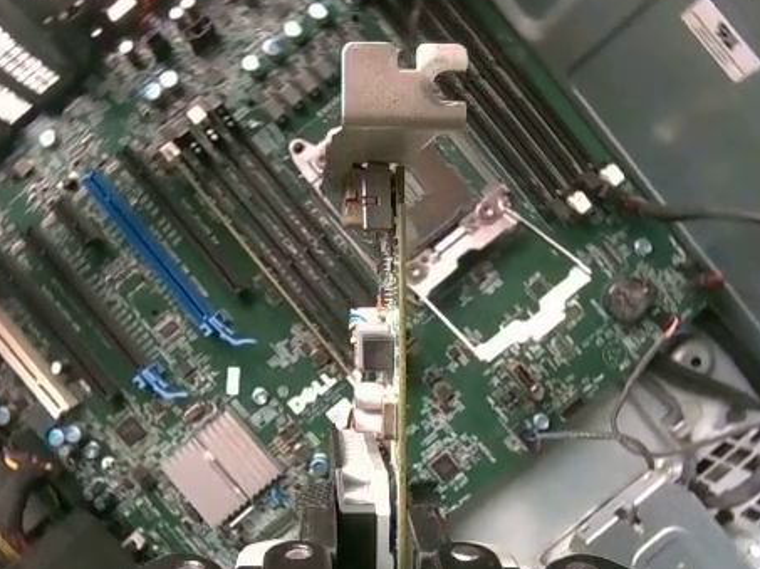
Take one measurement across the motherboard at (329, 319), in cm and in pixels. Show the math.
Real size ≈ 28.5 cm
Edges: (111, 48), (471, 496)
Size in the image = √((471 - 111)² + (496 - 48)²) = 575 px
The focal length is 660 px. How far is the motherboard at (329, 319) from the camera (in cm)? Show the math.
Distance from the camera = focal length · real size / size in the image = 660 · 28.5 / 575 = 32.7 cm
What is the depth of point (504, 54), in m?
0.323
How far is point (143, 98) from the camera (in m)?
0.324
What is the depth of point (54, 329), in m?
0.323
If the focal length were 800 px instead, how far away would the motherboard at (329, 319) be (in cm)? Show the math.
Distance from the camera = focal length · real size / size in the image = 800 · 28.5 / 575 = 39.7 cm
